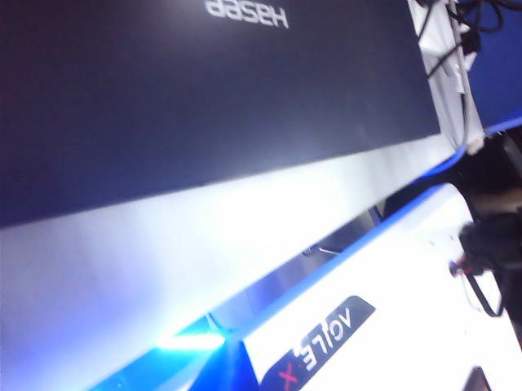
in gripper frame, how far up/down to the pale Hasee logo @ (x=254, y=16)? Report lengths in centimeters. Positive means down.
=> -7
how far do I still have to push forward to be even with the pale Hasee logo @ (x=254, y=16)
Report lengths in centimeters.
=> 12
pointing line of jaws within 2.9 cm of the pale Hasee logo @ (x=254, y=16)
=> no
